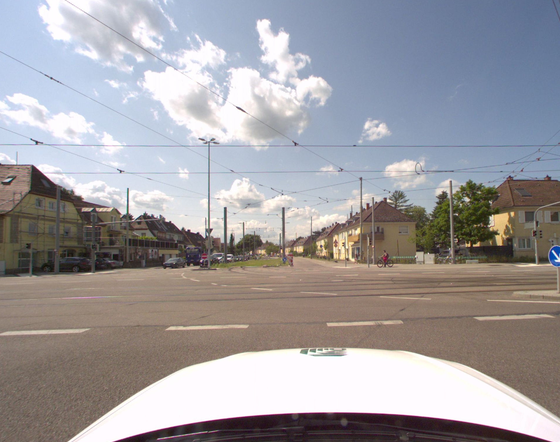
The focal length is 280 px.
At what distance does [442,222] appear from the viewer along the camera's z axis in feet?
98.6

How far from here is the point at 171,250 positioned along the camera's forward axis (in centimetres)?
5800

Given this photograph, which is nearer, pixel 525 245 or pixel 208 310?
pixel 208 310

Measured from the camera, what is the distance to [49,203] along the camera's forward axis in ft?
128

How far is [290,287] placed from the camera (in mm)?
11676

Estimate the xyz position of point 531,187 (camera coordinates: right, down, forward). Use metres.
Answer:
(30.33, -4.05, 30.51)

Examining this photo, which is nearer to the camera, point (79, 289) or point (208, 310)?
point (208, 310)

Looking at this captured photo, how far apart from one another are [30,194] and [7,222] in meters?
4.10

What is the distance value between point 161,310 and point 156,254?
48.5m

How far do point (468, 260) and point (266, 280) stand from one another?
23528mm

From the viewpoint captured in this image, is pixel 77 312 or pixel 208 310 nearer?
pixel 208 310

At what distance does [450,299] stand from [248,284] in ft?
28.9

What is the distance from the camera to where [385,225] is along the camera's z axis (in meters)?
43.5

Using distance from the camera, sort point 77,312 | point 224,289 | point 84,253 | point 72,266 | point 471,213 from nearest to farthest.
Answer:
1. point 77,312
2. point 224,289
3. point 471,213
4. point 72,266
5. point 84,253

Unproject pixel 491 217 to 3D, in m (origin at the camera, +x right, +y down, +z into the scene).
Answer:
(25.60, -0.48, 31.10)

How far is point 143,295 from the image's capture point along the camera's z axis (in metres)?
11.0

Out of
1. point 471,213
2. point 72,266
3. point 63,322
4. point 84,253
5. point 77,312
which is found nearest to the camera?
point 63,322

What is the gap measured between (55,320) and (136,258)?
4253 centimetres

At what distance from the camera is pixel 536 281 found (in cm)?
1047

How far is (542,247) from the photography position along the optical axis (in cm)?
2697

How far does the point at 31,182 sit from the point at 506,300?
153 feet

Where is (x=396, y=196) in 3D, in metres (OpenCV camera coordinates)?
(30.60, -6.43, 70.91)

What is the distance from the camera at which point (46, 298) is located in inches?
454
